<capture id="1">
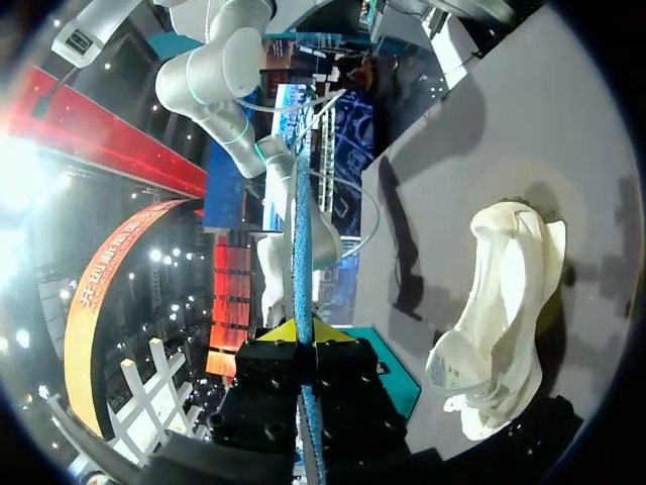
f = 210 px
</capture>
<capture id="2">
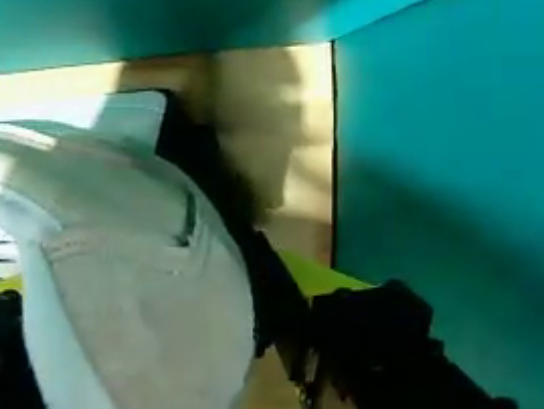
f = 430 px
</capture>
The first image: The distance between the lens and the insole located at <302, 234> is 0.1 m.
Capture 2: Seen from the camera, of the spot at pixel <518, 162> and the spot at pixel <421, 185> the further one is the spot at pixel <421, 185>.
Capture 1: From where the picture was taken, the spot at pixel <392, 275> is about 0.6 m away.
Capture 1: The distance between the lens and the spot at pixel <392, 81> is 2.0 m.
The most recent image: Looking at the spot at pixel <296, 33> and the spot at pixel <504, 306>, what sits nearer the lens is the spot at pixel <504, 306>.
